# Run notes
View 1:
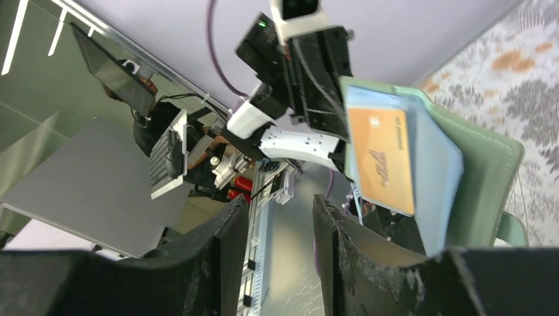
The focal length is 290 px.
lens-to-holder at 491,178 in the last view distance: 13 cm.
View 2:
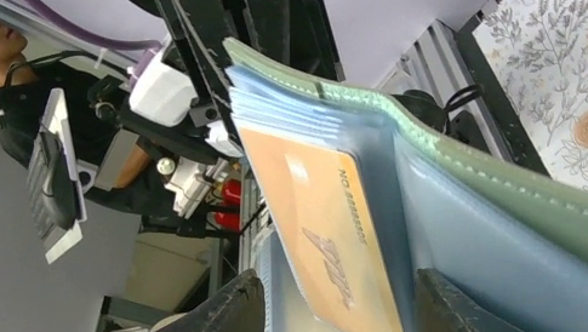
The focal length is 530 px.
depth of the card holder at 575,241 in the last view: 9 cm.
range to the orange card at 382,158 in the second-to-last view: 22 cm.
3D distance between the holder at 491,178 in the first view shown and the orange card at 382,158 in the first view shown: 9 cm.
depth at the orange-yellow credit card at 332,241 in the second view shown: 15 cm.
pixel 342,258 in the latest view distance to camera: 16 cm.
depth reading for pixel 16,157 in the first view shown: 298 cm.
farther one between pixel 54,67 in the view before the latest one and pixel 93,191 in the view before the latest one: Pixel 54,67 in the view before the latest one.
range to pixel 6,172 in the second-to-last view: 310 cm.
